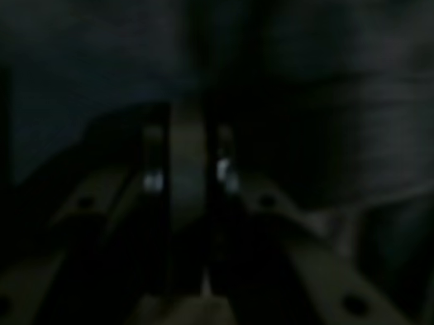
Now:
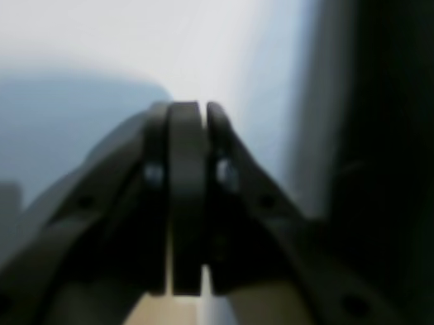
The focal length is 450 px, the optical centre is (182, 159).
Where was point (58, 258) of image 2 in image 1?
on the gripper
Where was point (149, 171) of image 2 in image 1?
on the gripper
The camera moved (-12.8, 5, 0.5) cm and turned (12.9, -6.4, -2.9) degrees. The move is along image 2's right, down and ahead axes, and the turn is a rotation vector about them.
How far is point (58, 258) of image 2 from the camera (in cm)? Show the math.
Same point in image 1: it moves with the camera, so can't triangulate
Depth ≈ 7.2 cm
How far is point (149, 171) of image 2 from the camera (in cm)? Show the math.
Same point in image 1: it moves with the camera, so can't triangulate
Depth ≈ 9.3 cm
